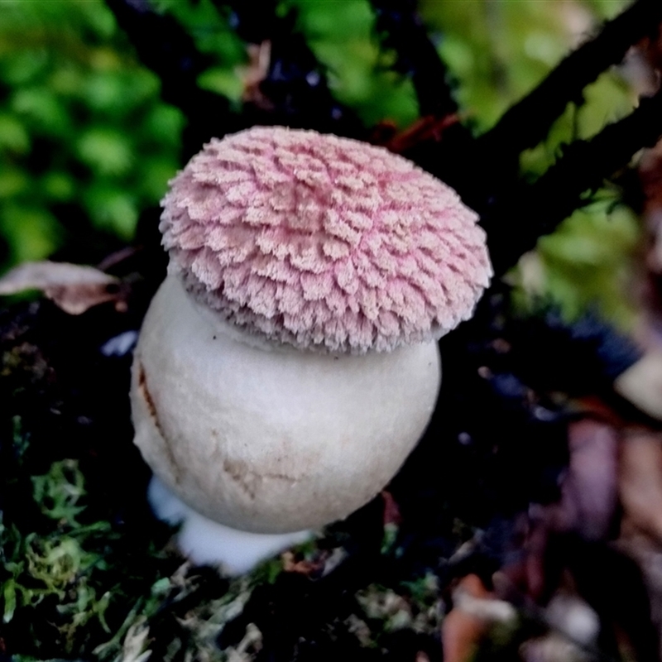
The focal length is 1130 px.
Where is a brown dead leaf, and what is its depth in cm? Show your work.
Position in the image: (590, 480)
Opposite edges: (586, 539), (595, 420)
Span in the image = √((595 − 586)² + (539 − 420)²) = 119 px
Physical span ≈ 2.2 cm
Distance from the camera = focal length × physical span / span in the image = 1130 × 2.2 / 119 = 20.9 cm
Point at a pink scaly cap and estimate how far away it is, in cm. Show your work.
Position in the image: (323, 241)
Opposite edges: (162, 201), (487, 280)
Span in the image = √((487 − 162)² + (280 − 201)²) = 334 px
Physical span ≈ 4.4 cm
Distance from the camera = focal length × physical span / span in the image = 1130 × 4.4 / 334 = 14.9 cm
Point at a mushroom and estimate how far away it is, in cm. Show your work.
Position in the image: (296, 335)
Opposite edges: (210, 560), (362, 143)
Span in the image = √((362 − 210)² + (560 − 143)²) = 444 px
Physical span ≈ 6.1 cm
Distance from the camera = focal length × physical span / span in the image = 1130 × 6.1 / 444 = 15.5 cm
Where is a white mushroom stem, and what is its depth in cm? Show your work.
Position in the image: (271, 419)
Opposite edges: (131, 395), (414, 444)
Span in the image = √((414 − 131)² + (444 − 395)²) = 287 px
Physical span ≈ 4.1 cm
Distance from the camera = focal length × physical span / span in the image = 1130 × 4.1 / 287 = 16.1 cm
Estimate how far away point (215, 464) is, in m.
0.16
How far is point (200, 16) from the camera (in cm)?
22.6
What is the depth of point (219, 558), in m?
0.19
